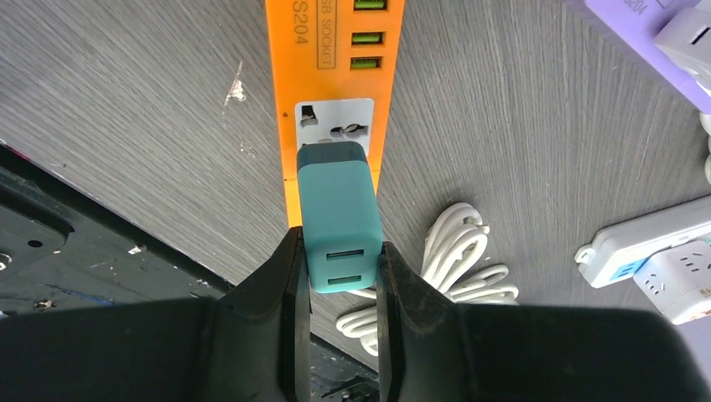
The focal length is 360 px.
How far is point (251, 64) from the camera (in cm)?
16.2
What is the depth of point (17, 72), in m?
0.141
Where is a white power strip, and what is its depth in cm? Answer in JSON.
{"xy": [625, 243], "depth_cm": 34.6}
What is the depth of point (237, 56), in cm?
15.7
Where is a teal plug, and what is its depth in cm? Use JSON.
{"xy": [336, 193], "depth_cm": 12.2}
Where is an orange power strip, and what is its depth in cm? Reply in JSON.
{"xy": [334, 37], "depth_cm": 13.0}
